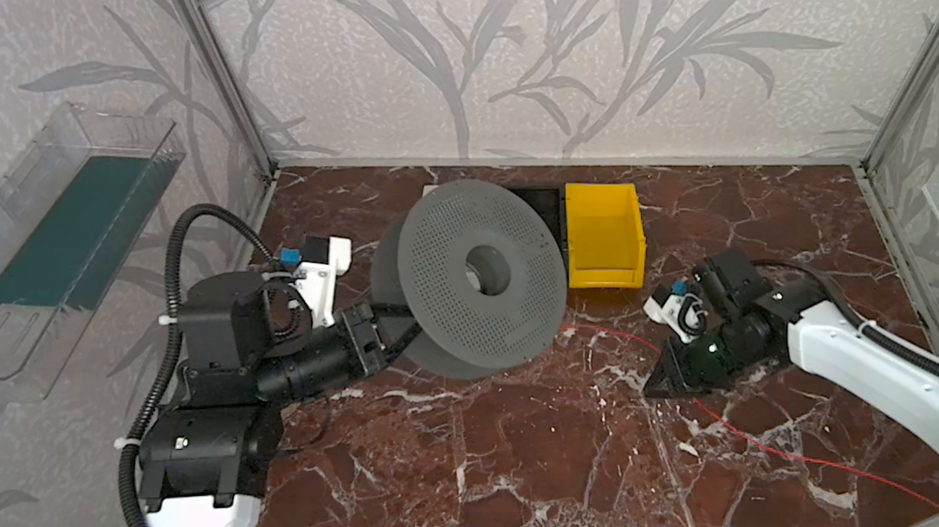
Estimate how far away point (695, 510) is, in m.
0.833
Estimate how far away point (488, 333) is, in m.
0.625
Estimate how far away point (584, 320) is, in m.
1.021
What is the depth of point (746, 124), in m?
1.225
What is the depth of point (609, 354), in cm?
97.8
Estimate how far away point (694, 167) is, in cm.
124.5
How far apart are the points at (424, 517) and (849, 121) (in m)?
1.010
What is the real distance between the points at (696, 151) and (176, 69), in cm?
92.9
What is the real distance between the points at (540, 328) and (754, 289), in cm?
24.3
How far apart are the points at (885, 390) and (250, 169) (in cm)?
113.4
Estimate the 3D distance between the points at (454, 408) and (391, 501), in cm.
14.8
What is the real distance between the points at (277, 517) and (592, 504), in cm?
41.1
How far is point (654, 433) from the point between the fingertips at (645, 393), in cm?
10.3
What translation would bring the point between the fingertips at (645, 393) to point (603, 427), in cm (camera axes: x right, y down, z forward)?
-4.9, 6.7, 7.0
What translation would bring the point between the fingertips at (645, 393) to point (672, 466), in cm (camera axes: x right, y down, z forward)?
4.3, 11.1, 3.7
